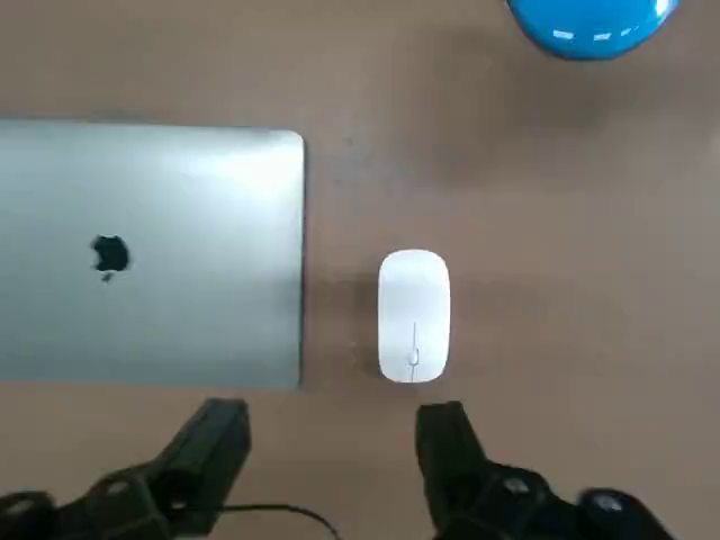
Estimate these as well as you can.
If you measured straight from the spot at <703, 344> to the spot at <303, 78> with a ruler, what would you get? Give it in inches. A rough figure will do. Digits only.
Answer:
16
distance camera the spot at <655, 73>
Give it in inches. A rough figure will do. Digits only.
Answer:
14
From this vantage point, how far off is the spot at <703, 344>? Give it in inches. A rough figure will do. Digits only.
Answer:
15
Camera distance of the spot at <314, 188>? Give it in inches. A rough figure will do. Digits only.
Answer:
14
